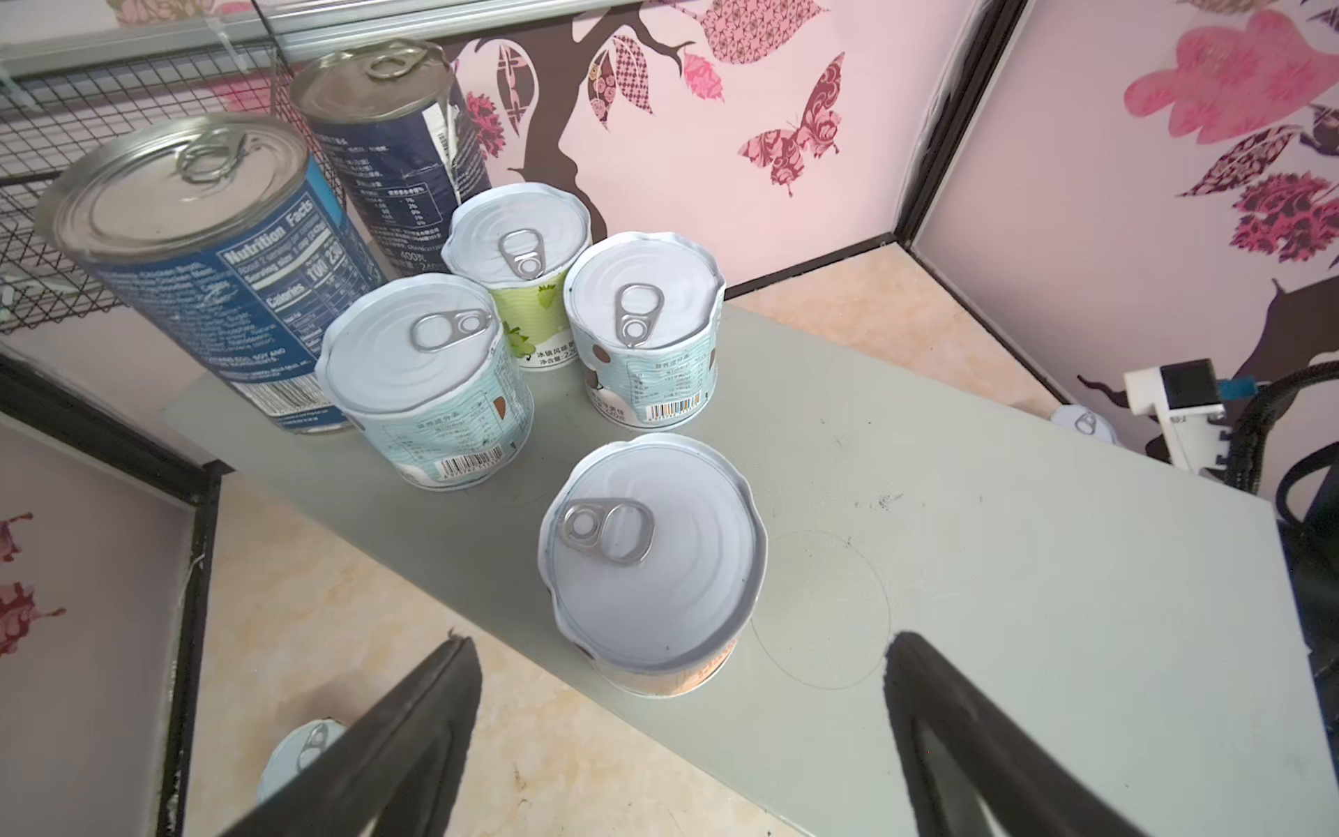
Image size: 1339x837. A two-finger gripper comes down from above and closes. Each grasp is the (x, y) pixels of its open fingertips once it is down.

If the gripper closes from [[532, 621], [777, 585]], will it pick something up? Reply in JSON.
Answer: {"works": true}

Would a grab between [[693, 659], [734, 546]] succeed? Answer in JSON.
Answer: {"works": false, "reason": "too_narrow"}

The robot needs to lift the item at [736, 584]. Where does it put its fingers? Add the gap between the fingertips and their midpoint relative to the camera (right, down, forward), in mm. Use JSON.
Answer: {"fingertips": [[530, 590], [770, 545]], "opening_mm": 90, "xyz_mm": [-9, 59, 174]}

